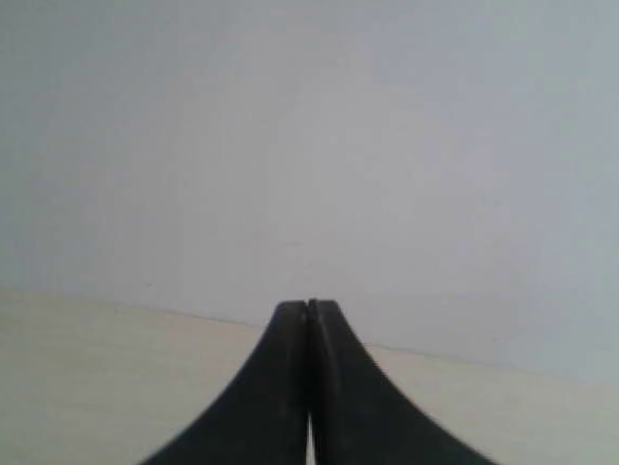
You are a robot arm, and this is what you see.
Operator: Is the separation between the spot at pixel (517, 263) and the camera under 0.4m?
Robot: nope
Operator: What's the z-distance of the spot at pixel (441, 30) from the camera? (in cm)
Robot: 63.3cm or so.
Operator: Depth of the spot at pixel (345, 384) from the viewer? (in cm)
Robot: Somewhere near 8.3cm.
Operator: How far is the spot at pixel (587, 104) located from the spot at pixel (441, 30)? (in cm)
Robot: I get 22.3cm.
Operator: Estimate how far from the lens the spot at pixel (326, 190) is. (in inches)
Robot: The spot at pixel (326, 190) sits about 26.6in away.
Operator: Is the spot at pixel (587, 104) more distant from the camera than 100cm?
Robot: nope
